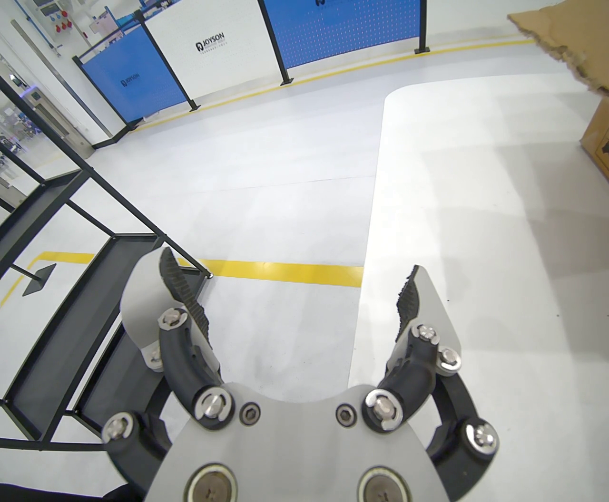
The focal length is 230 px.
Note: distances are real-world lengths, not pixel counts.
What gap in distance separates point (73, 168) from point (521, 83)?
4274mm

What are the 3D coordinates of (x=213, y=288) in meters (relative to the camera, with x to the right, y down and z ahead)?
(-0.404, 0.163, 1.129)

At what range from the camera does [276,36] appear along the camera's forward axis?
2.163 metres

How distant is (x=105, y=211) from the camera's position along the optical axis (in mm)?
1935

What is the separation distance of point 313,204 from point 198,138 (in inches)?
68.30

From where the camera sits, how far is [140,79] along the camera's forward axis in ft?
9.039

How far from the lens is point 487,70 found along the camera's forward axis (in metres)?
1.536

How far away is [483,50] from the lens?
1.732m

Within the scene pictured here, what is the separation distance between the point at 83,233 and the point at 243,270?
5.813ft

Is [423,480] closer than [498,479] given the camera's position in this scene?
Yes

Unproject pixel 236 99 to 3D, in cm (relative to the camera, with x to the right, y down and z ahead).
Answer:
(-68.7, -184.8, 262.8)

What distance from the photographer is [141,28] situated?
228.6cm

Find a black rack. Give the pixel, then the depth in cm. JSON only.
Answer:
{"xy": [83, 317], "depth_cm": 78.3}

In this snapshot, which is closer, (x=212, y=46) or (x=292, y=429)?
(x=292, y=429)

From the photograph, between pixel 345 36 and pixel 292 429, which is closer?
pixel 292 429

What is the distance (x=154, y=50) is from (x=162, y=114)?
0.840m

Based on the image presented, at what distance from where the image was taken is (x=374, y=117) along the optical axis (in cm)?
157.3

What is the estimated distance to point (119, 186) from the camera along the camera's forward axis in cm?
219.5
